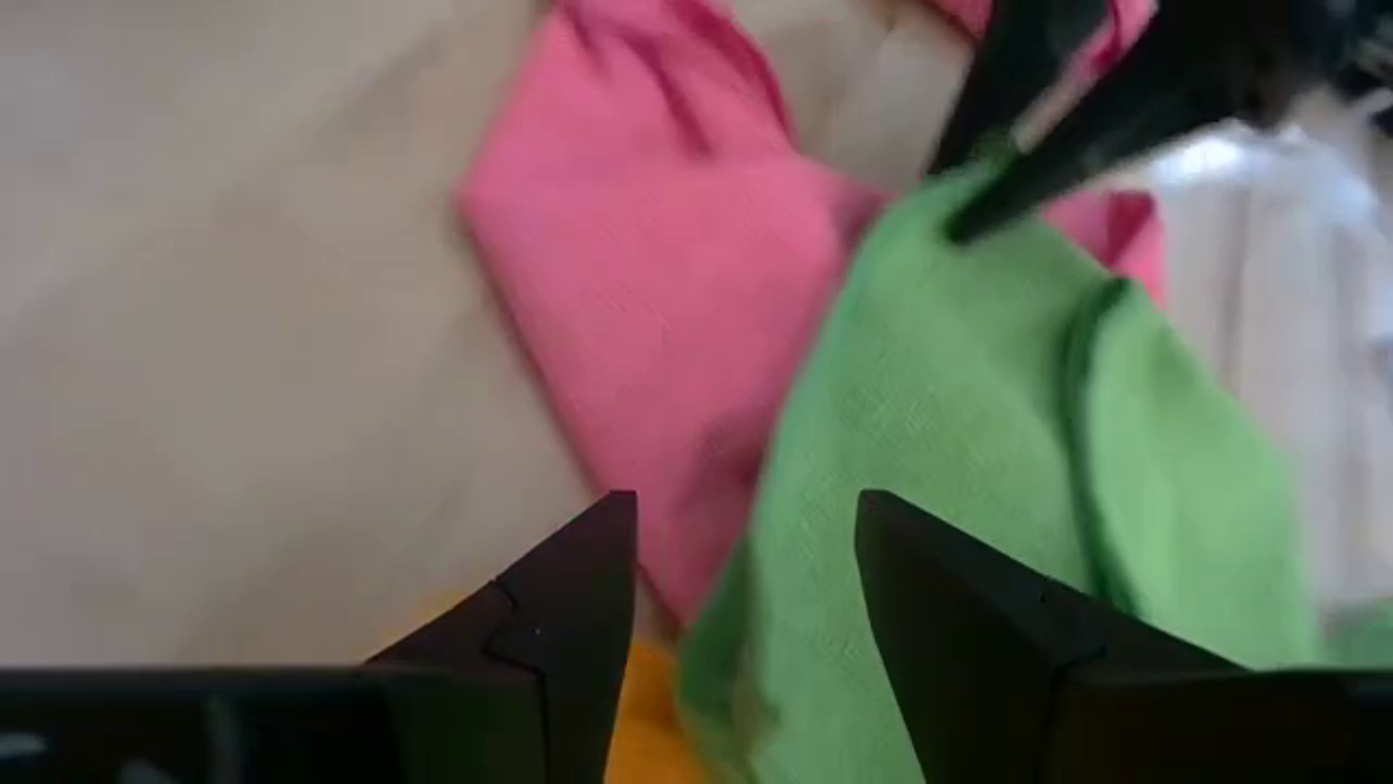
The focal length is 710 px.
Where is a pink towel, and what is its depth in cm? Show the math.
Position in the image: (664, 229)
Edge pixels: (463, 213), (800, 356)
Size in pixels = sqrt((800 - 463)^2 + (356 - 213)^2) = 366 px
Physical size ≈ 7.9 cm
Distance = focal length * physical size / size in pixels = 710 * 7.9 / 366 = 15.3 cm
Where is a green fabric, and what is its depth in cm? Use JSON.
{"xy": [1004, 395], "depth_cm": 16.9}
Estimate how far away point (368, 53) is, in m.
0.153
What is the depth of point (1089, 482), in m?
0.168
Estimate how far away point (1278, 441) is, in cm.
26.9
